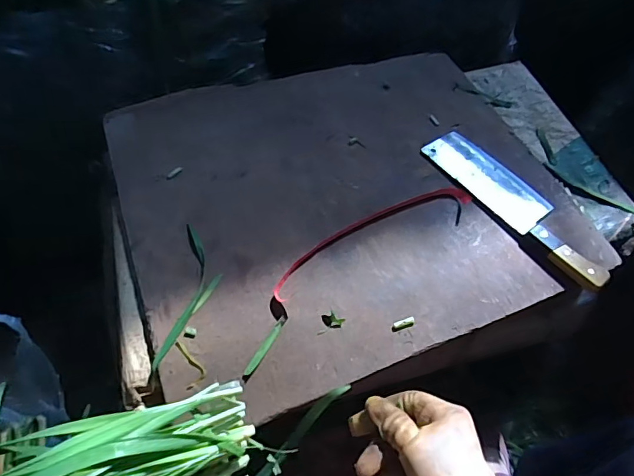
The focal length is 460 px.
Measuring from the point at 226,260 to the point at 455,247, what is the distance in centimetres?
26.4

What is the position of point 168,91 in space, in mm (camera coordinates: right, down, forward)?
(-221, -218, 700)

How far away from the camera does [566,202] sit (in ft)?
1.86

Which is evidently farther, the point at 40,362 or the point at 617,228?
the point at 40,362

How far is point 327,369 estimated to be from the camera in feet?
1.51

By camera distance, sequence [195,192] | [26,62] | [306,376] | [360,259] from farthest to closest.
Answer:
[26,62], [195,192], [360,259], [306,376]

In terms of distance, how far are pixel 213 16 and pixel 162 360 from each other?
525 mm

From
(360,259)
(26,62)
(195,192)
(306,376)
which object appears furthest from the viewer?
(26,62)

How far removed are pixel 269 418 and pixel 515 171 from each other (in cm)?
42.7

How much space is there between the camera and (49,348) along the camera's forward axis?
0.81 metres

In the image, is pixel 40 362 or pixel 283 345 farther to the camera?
pixel 40 362

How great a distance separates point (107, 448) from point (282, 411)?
0.18 metres

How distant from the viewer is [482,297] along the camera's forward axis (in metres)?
0.50

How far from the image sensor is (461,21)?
2.891ft

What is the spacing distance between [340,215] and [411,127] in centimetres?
18.2

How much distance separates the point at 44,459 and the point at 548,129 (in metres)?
0.67

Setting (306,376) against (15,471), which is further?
(306,376)

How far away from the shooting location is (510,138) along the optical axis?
0.62 metres

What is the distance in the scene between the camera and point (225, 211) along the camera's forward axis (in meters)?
0.56

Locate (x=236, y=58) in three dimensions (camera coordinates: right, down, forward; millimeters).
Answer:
(-133, -297, 771)

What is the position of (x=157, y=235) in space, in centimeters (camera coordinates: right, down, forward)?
(-18.6, -0.3, 54.9)

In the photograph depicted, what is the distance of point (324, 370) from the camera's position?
18.17 inches

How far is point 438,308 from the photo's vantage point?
0.49 meters
